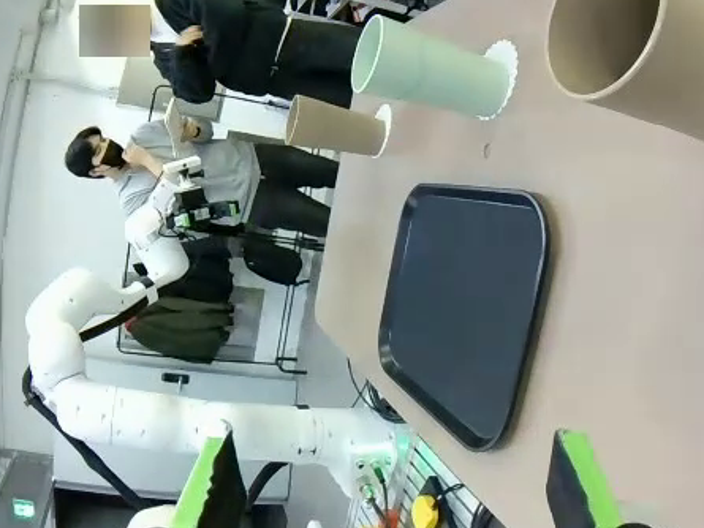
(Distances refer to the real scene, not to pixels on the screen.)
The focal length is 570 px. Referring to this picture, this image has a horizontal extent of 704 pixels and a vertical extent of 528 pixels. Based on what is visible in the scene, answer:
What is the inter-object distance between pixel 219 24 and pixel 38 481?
4068 mm

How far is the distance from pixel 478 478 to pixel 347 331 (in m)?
0.485

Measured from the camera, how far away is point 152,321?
4103 millimetres

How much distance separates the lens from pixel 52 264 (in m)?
3.969

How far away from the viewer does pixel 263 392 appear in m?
4.565

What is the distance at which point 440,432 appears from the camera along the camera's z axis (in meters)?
0.634

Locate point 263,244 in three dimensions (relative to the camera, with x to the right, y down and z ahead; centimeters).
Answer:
(-66.4, -15.0, 427.2)

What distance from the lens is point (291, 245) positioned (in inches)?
174.78

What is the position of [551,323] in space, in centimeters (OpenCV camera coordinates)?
(17.6, 5.2, 48.5)

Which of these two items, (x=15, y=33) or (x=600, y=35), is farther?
(x=15, y=33)

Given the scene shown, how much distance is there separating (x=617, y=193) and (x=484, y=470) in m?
0.301

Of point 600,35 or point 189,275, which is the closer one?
point 600,35

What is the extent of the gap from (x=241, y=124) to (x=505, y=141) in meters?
3.936

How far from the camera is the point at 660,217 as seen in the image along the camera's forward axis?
0.377 metres

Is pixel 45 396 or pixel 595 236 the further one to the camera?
pixel 45 396

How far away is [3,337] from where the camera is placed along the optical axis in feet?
12.928

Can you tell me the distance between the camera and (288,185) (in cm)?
254.7

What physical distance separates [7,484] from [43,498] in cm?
35.0

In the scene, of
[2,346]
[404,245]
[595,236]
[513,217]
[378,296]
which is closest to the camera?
[595,236]

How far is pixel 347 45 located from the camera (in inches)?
90.60

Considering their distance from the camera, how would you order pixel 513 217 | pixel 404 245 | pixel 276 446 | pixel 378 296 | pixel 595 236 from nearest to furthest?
1. pixel 595 236
2. pixel 513 217
3. pixel 404 245
4. pixel 378 296
5. pixel 276 446

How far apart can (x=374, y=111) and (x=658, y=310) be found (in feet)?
2.461

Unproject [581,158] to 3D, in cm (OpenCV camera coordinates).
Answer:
(20.0, -9.4, 47.2)
